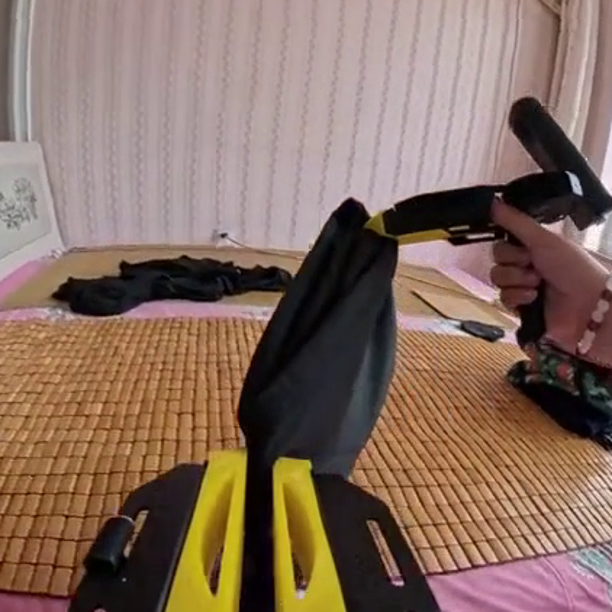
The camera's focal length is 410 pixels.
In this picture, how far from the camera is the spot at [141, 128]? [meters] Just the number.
2.275
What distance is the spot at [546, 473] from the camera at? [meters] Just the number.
0.828
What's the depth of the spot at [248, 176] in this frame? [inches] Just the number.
99.3
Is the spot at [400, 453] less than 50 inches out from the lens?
yes
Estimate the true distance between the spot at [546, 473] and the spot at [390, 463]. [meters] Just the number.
0.410
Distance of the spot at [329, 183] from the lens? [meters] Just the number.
2.643
